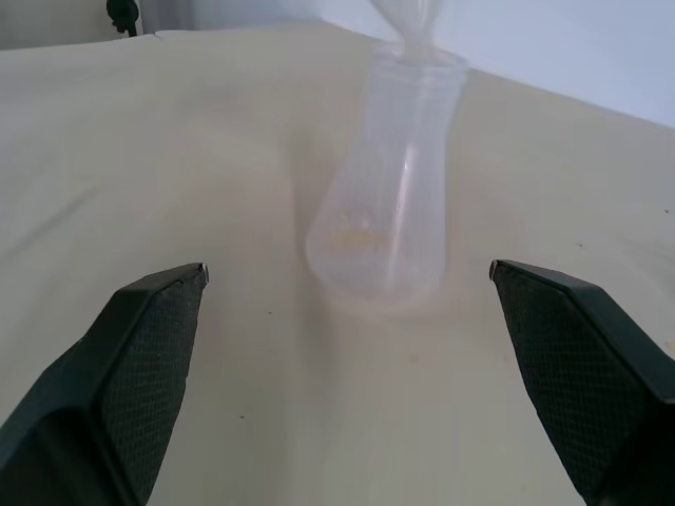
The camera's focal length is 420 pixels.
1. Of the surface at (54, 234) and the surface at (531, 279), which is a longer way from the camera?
surface at (54, 234)
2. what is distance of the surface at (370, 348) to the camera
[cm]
21.1
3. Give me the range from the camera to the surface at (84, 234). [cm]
25.9
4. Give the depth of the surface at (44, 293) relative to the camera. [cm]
21.7
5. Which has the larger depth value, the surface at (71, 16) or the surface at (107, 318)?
surface at (71, 16)
